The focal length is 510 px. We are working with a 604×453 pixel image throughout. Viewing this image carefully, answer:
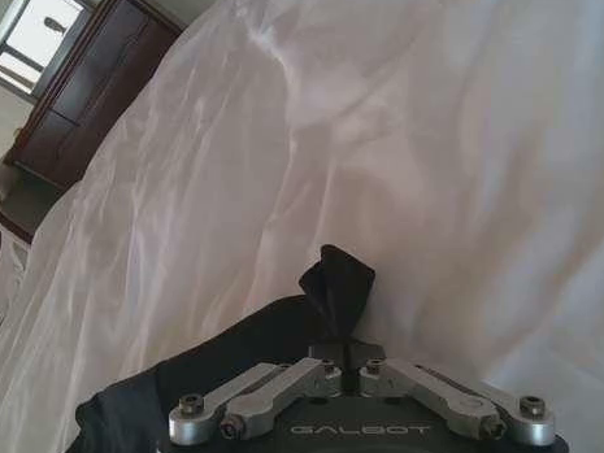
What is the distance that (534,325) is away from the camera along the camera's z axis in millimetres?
153

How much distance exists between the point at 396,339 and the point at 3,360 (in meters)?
0.867

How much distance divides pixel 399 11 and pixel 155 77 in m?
1.057

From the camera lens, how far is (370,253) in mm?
241

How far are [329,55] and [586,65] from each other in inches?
9.51

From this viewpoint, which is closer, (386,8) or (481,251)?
(481,251)

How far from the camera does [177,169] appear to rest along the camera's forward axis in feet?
1.863

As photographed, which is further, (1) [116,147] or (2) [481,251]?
(1) [116,147]

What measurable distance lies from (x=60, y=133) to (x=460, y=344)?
2.948 metres

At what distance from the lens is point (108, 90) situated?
2.702 metres

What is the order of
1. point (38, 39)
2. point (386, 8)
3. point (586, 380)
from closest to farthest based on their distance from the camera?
1. point (586, 380)
2. point (386, 8)
3. point (38, 39)

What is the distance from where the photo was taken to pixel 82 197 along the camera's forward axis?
3.869ft

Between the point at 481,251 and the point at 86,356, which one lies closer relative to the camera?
the point at 481,251

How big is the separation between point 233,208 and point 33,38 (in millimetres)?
3040

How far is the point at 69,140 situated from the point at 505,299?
2.960 m

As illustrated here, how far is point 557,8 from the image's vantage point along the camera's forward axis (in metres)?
0.206

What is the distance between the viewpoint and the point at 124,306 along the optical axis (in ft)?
1.650

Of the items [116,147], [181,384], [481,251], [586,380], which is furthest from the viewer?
[116,147]

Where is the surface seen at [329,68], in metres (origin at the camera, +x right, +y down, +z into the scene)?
(0.021, -0.119, 0.385)

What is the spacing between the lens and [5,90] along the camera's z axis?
2.985 metres

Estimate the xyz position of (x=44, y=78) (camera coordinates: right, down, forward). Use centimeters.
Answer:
(-148.5, -85.6, 297.8)

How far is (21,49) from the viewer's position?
2.889m

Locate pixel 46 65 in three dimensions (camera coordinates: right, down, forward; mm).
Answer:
(-1464, -923, 2952)
